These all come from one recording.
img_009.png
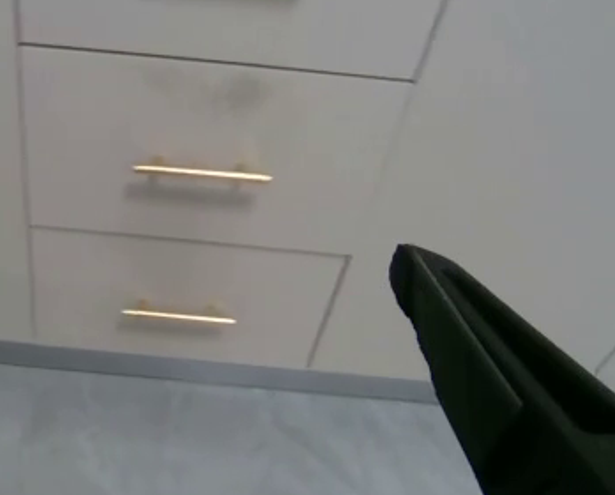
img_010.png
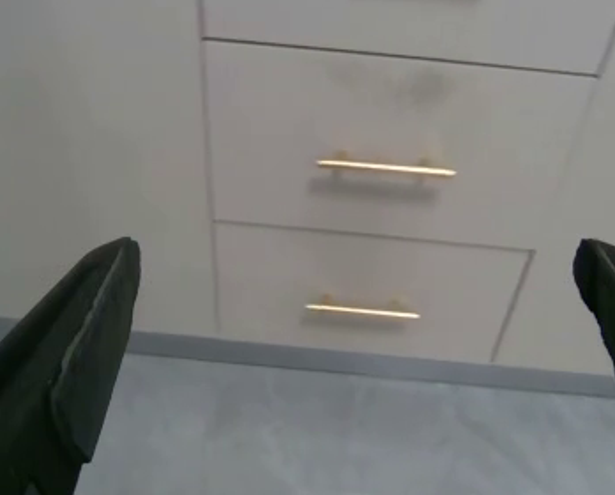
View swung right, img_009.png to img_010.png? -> No.
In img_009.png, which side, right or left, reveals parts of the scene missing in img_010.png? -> Right.
